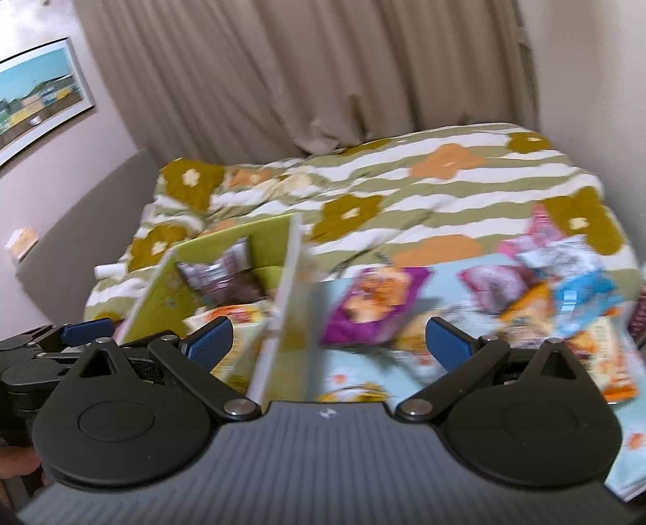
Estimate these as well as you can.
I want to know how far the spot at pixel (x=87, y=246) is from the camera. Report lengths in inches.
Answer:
I'd estimate 39.1 inches.
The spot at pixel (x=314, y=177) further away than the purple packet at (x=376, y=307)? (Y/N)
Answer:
Y
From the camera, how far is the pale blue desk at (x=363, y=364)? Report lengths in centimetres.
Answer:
Somewhere near 34.7 centimetres.
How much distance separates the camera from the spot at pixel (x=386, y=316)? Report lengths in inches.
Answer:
It's 12.6 inches away.
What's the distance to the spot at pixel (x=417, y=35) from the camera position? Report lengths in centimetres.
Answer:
About 103.1 centimetres.
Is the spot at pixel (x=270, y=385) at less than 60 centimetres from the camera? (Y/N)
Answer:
Y
